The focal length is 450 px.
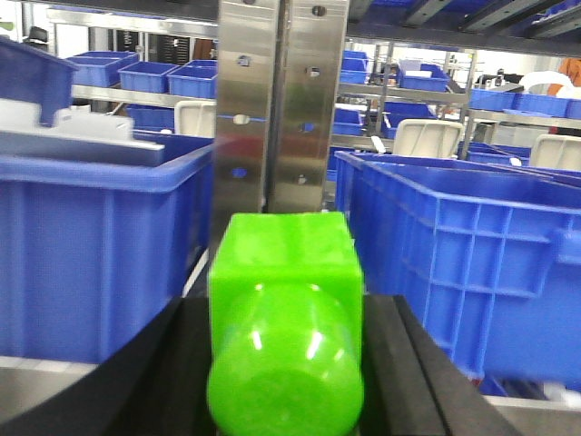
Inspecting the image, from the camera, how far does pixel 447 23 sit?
108.3 cm

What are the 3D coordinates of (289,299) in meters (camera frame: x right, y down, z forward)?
(0.002, 0.019, 0.086)

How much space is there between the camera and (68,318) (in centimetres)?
35.0

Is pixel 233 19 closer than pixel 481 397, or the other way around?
pixel 481 397

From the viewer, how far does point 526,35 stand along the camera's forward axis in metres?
1.092

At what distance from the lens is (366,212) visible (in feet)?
1.870

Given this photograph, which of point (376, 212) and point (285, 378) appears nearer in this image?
point (285, 378)

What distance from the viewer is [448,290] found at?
1.251ft

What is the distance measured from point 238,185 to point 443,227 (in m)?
0.180

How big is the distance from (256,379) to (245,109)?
0.345 metres

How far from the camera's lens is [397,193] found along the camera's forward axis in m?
0.457

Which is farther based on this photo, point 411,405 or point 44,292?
point 44,292

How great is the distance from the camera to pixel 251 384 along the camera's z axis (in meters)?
0.077

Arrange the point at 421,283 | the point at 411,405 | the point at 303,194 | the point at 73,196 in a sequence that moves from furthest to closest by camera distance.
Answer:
1. the point at 303,194
2. the point at 421,283
3. the point at 73,196
4. the point at 411,405

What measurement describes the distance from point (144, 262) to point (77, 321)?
7.0 centimetres

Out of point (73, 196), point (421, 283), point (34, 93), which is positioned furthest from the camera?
point (34, 93)

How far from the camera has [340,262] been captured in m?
0.092

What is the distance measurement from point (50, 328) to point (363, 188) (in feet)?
1.278

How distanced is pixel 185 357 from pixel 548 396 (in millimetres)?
421

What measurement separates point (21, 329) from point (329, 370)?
0.352 metres

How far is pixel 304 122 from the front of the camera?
43.4cm

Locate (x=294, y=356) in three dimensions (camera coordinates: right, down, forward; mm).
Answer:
(2, 27, 77)

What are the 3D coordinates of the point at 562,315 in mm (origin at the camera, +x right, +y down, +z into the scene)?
(237, 98, 380)
